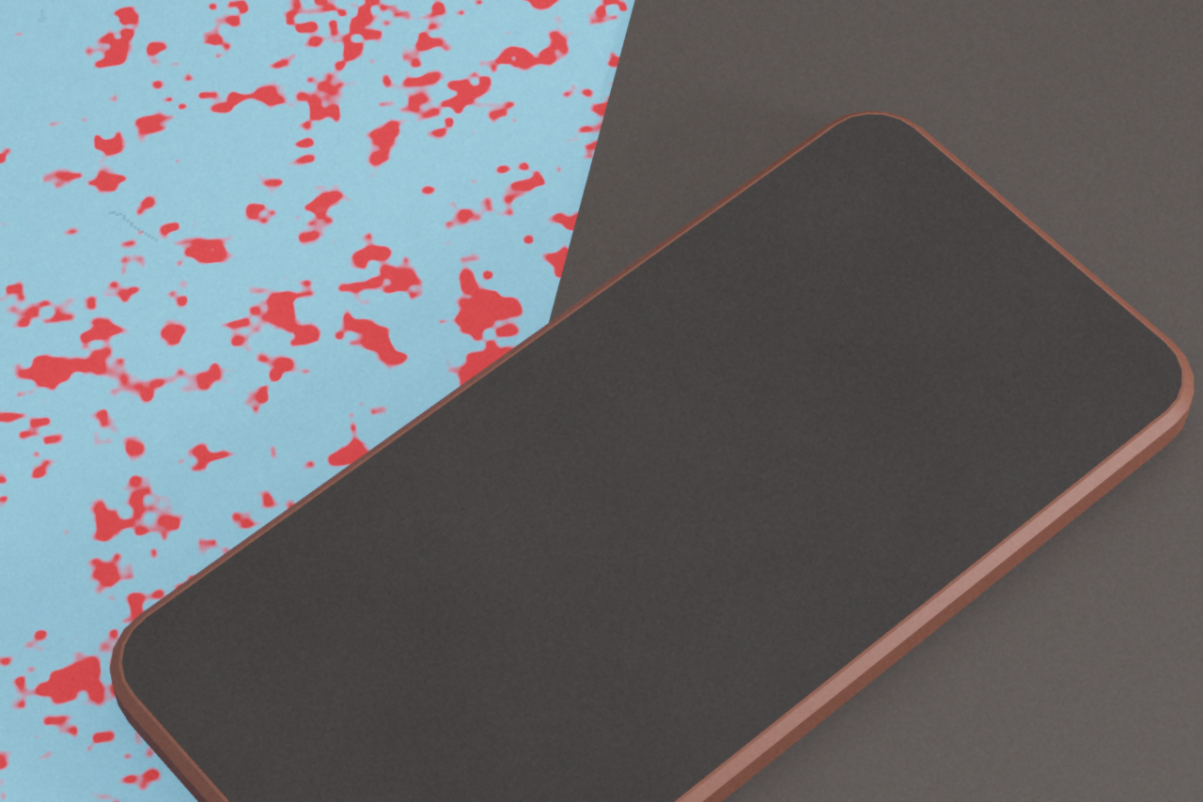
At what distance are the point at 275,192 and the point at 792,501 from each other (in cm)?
10.2

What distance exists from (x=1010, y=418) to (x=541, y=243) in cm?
8.1

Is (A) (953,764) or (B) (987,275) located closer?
(A) (953,764)

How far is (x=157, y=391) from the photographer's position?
485mm

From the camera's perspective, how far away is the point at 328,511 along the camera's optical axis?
46.3 cm

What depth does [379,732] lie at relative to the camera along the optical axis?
0.443 m

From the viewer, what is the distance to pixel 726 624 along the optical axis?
1.481 feet

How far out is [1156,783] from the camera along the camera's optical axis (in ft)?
1.463

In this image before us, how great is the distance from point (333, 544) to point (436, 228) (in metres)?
0.065

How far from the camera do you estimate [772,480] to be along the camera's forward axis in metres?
0.464

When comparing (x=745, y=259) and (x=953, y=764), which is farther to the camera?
(x=745, y=259)

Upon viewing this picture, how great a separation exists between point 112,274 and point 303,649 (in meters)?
0.080

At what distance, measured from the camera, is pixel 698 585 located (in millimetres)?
455

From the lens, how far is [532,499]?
46.3 cm

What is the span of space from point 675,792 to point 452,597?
0.145 ft

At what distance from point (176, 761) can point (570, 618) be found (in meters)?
0.059

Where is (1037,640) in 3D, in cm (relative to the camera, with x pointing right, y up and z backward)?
(6.3, -3.5, -45.9)

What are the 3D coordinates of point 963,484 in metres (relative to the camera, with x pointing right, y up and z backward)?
(0.053, -0.012, -0.464)

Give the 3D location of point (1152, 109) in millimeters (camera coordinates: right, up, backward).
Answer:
(89, 47, -511)

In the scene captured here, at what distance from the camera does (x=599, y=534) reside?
46.0 centimetres

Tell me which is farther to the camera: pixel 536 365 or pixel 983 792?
pixel 536 365
